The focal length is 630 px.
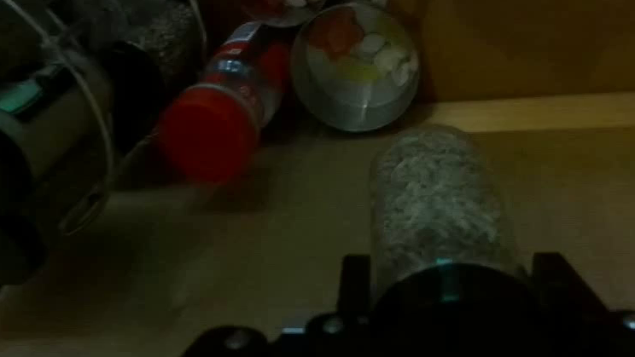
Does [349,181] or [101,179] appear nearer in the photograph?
[101,179]

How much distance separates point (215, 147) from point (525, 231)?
0.599 feet

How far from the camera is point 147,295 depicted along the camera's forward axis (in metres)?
0.353

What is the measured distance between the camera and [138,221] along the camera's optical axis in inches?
16.20

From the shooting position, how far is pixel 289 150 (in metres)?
0.442

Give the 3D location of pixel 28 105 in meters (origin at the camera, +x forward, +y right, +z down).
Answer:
(0.288, -0.129, -0.033)

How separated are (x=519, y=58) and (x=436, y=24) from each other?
62mm

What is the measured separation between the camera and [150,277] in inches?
14.40

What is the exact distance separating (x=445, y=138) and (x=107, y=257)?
0.867 ft

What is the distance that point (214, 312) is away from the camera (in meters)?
0.333

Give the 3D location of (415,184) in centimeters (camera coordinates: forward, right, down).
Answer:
(17.5, 2.7, 0.2)

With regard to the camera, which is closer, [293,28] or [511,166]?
[511,166]

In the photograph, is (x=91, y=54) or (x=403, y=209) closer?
(x=403, y=209)

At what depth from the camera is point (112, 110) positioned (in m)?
0.348

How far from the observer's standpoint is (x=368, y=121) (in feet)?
1.433

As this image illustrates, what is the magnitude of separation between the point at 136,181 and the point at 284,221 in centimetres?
13.2

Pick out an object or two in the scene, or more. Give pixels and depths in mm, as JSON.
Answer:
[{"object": "red-lidded jar", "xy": [209, 134], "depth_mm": 367}]

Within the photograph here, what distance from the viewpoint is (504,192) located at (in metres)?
0.366
